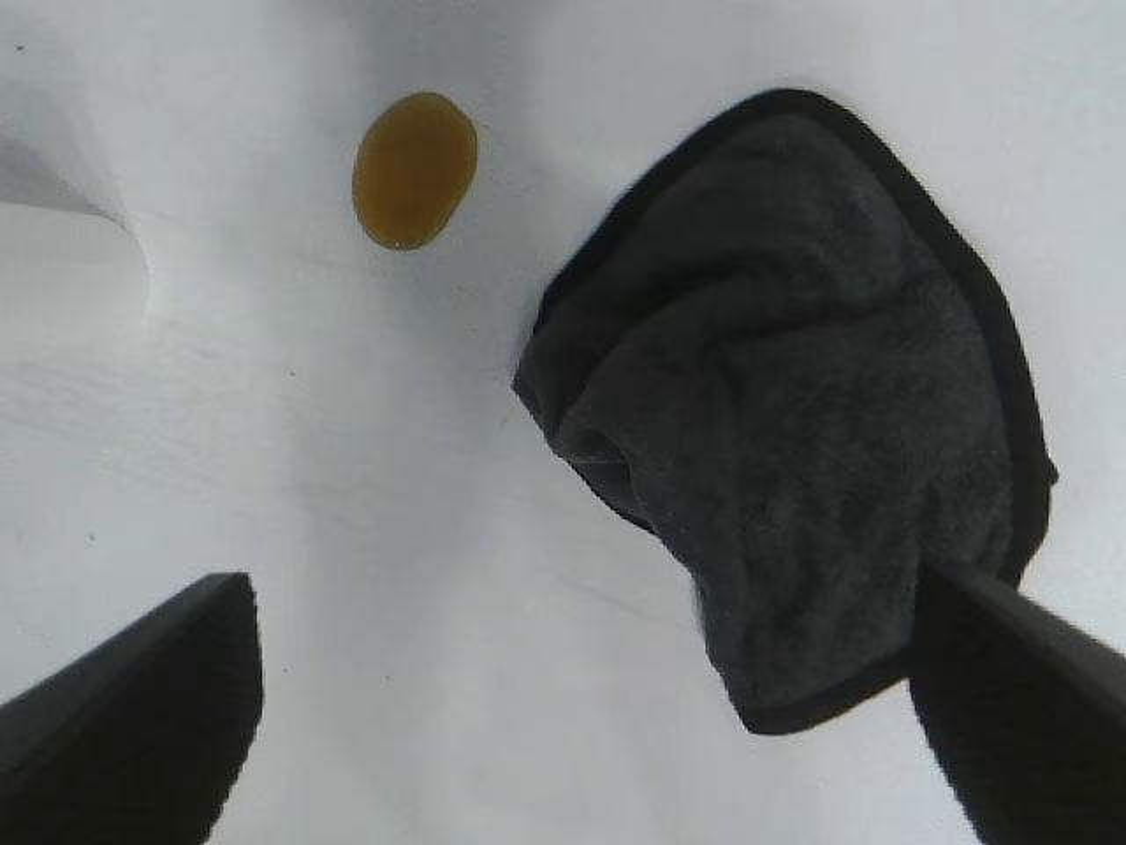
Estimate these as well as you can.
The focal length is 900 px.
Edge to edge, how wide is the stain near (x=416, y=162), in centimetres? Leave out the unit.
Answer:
4.2
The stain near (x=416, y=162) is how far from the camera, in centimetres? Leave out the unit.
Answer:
30.8
